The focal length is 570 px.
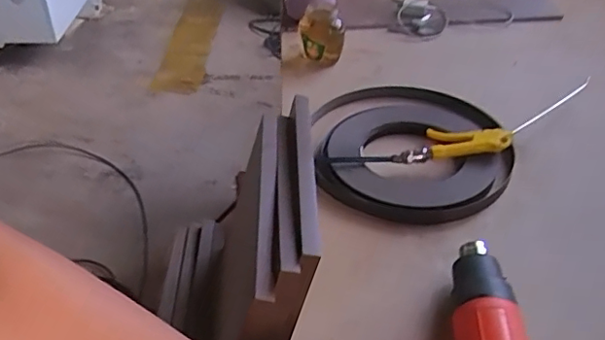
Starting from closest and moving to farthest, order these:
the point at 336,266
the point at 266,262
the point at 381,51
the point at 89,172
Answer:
the point at 266,262 < the point at 336,266 < the point at 381,51 < the point at 89,172

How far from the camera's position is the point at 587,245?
75.6cm

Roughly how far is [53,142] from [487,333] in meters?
2.157

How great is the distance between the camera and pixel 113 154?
7.560 ft

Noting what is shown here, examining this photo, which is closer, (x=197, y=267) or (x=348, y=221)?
(x=348, y=221)

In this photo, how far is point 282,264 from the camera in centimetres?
51.5

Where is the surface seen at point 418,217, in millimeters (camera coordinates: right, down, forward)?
(158, 64, 776)

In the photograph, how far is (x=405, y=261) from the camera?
2.336 feet

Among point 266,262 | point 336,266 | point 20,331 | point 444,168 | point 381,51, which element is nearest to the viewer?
point 20,331

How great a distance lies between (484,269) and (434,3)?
2.866 feet

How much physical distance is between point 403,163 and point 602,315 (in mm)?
330

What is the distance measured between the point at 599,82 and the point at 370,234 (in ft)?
1.910

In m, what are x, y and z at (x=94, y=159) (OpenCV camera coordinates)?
(-0.802, -0.039, 2.201)

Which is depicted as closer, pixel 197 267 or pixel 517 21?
pixel 197 267

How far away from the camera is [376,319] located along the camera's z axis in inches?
25.73

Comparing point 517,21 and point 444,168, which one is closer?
point 444,168

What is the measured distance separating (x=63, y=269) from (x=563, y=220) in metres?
0.652

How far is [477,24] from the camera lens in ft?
4.372

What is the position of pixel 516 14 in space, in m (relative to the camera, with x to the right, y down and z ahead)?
(0.506, -0.370, 1.349)

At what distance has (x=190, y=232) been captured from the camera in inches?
36.24

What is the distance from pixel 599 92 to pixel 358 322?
25.94 inches

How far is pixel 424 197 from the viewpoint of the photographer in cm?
77.6

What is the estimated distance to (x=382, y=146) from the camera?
90.4cm
